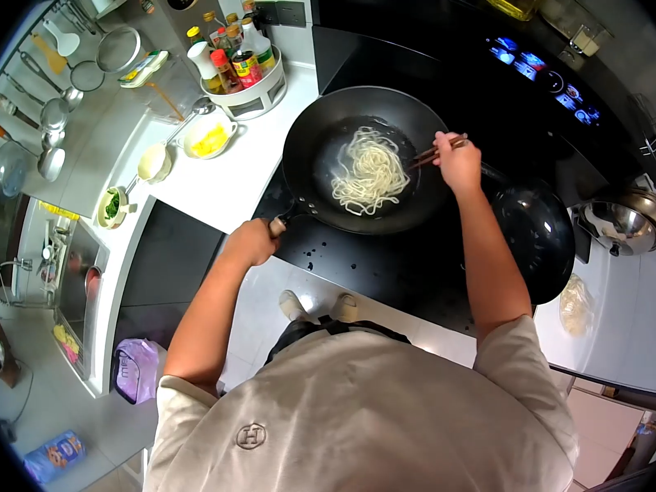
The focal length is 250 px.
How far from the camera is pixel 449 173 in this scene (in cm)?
35.2

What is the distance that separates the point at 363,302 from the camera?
4.409ft

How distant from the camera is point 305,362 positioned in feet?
1.050

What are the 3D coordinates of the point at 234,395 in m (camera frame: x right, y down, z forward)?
(-0.114, 0.178, 0.250)

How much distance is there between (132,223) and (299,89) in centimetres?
70.1

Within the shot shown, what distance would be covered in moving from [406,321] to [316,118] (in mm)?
1279

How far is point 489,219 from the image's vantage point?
317 mm

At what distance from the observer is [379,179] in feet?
1.819

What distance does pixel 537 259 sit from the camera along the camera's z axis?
0.516m

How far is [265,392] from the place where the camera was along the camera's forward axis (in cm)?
24.4

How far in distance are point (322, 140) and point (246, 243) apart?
31.2 cm

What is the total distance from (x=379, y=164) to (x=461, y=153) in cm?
25.0

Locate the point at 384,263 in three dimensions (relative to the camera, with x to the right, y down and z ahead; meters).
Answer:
(0.139, 0.044, 0.612)

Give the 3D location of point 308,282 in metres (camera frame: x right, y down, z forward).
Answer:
(-0.106, 0.205, 1.396)

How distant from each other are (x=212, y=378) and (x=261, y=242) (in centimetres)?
23.1

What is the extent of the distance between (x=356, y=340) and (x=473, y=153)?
0.344 meters

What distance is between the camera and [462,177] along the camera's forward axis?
0.331 metres

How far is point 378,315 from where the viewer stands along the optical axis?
4.477ft
